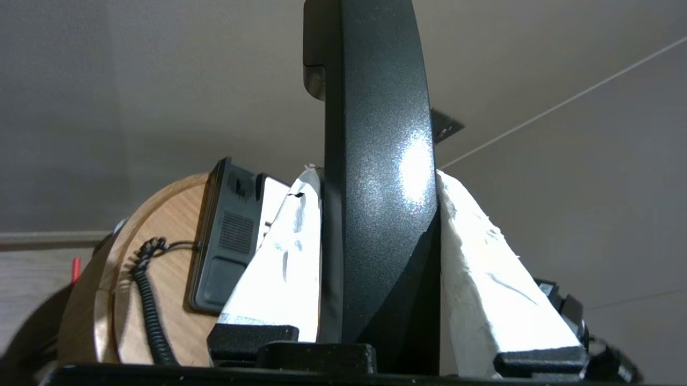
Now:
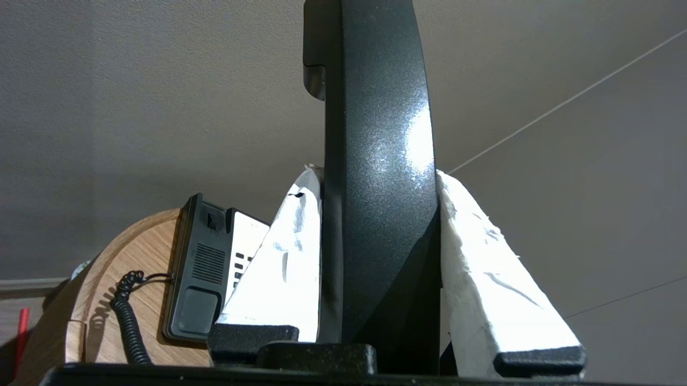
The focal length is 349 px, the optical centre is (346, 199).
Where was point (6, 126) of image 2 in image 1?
[28, 84]
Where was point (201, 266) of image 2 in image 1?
[228, 234]
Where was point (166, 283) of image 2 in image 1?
[192, 251]
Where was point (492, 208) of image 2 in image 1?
[547, 181]
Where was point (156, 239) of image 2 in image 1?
[185, 205]
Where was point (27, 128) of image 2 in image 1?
[49, 86]
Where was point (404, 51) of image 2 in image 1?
moved
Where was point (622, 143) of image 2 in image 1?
out of view
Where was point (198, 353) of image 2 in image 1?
hidden
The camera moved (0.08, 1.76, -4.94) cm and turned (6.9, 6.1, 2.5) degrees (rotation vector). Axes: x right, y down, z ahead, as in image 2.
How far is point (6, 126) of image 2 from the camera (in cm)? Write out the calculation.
Match in image 1: (28, 84)
Lens distortion: small
With the camera's turn undone = (28, 84) rotated by (-6.9, -6.1, -2.5) degrees = (-40, 135)
Parallax in x = -40 - 6 = -46 px
Pixels from centre = -40 - 346 = -386 px
Depth = (focal length · move right - pixels from centre · move ahead) / parallax = (349 · 0.08 - (-386) · (-4.94)) / (-46) = (27.92 - 1906.84) / (-46) = -1878.92 / (-46) = 40.8 cm
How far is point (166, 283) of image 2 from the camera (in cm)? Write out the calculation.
Match in image 1: (192, 251)
Lens distortion: small
With the camera's turn undone = (192, 251) rotated by (-6.9, -6.1, -2.5) degrees = (144, 307)
Parallax in y = 307 - 283 = 24 px
Pixels from centre = 307 - 199 = 108 px
Depth = (focal length · move down - pixels from centre · move ahead) / parallax = (349 · 1.76 - 108 · (-4.94)) / 24 = (614.24 - (-533.52)) / 24 = 1147.76 / 24 = 47.8 cm
